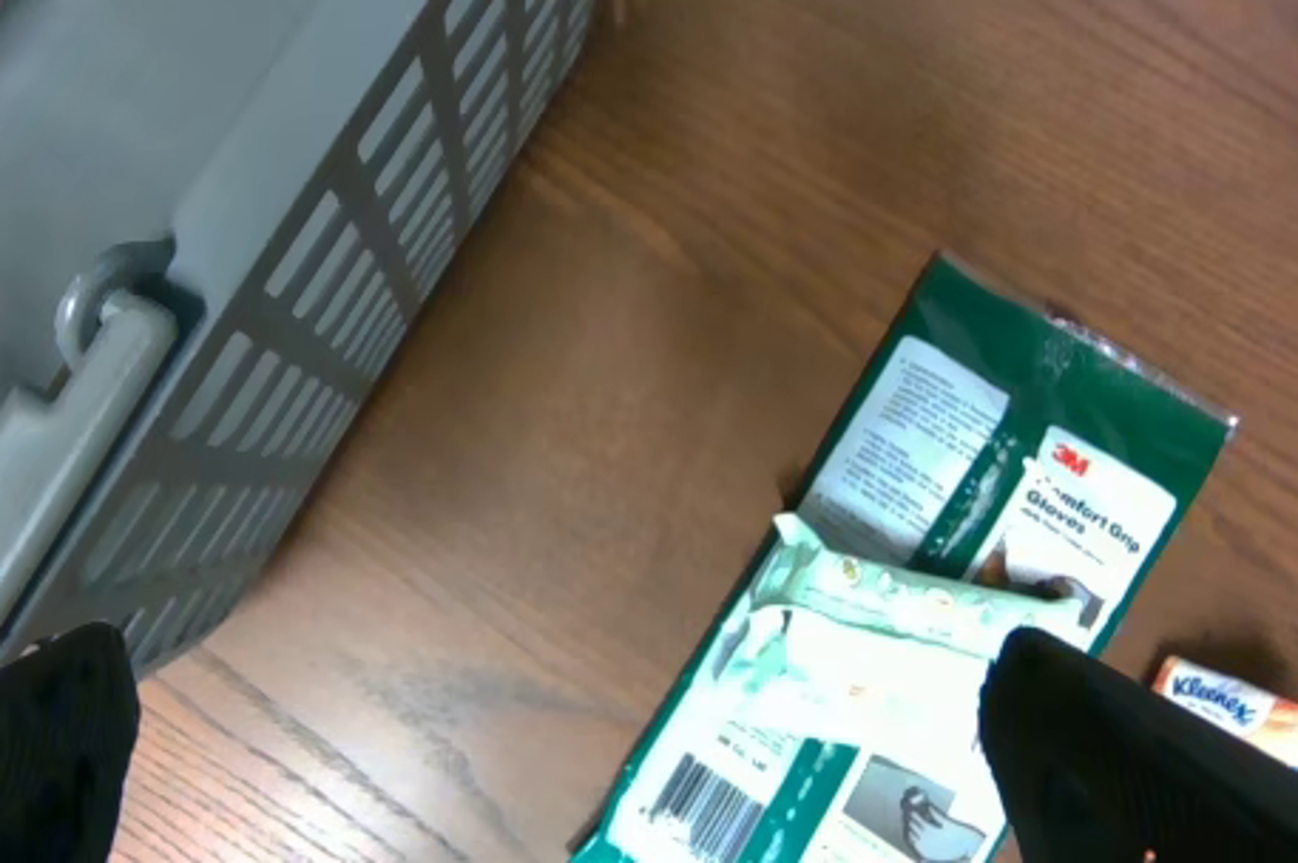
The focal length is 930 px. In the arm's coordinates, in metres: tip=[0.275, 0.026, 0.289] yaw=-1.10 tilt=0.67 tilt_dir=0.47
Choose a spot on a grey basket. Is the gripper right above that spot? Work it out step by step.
Grey basket: at (78, 149)
Going straight down, the gripper lands at: (543, 588)
Offset right in the image ≈ -0.210 m
Offset up in the image ≈ 0.188 m
Image right, in the arm's axes = (cos(yaw), sin(yaw)) = (cos(-1.10), sin(-1.10)) = (0.454, -0.891)
Image up, in the arm's axes = (-sin(yaw), cos(yaw)) = (0.891, 0.454)
Move = offset right · image right + offset up · image up = -0.210 · (0.454, -0.891) + 0.188 · (0.891, 0.454) = (0.072, 0.272) m
Goal = tip + move = (0.275, 0.026) + (0.072, 0.272) = (0.347, 0.298) m
Distance to move = √(0.072² + 0.272²) = 0.281 m
Lined up (within 0.02 m)? 0.281 ≥ 0.02, so no
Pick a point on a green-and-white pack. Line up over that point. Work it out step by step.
Green-and-white pack: at (1018, 452)
Going straight down, the gripper lands at: (543, 588)
Offset right in the image ≈ 0.196 m
Offset up in the image ≈ 0.057 m
Image right, in the arm's axes = (cos(yaw), sin(yaw)) = (cos(-1.10), sin(-1.10)) = (0.454, -0.891)
Image up, in the arm's axes = (-sin(yaw), cos(yaw)) = (0.891, 0.454)
Move = offset right · image right + offset up · image up = 0.196 · (0.454, -0.891) + 0.057 · (0.891, 0.454) = (0.140, -0.149) m
Goal = tip + move = (0.275, 0.026) + (0.140, -0.149) = (0.415, -0.123) m
Distance to move = √(0.140² + (-0.149)²) = 0.204 m
Lined up already (within 0.02 m)? 0.204 ≥ 0.02, so no
